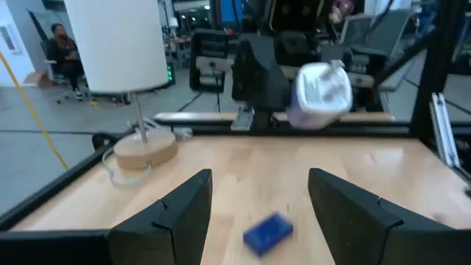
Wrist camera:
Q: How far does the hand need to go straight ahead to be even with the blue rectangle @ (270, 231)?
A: 15.1cm
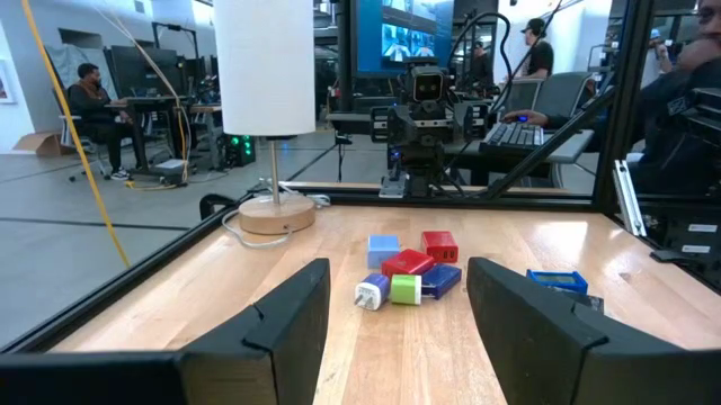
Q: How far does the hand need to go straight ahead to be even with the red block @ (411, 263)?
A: 31.6cm
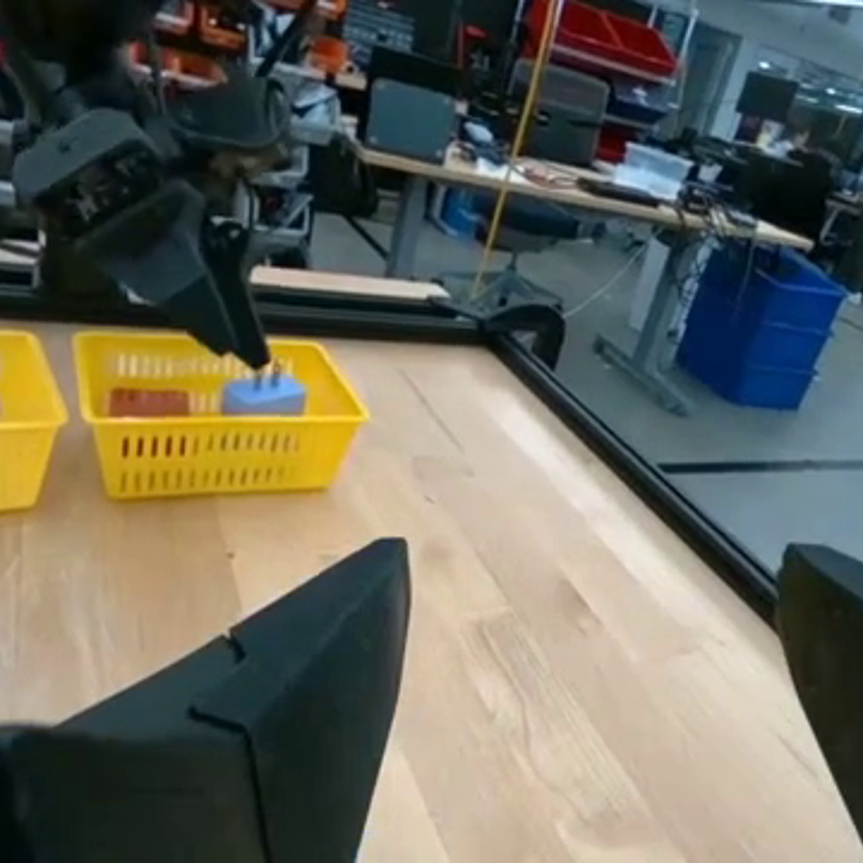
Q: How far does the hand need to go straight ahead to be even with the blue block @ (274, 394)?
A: 34.9cm
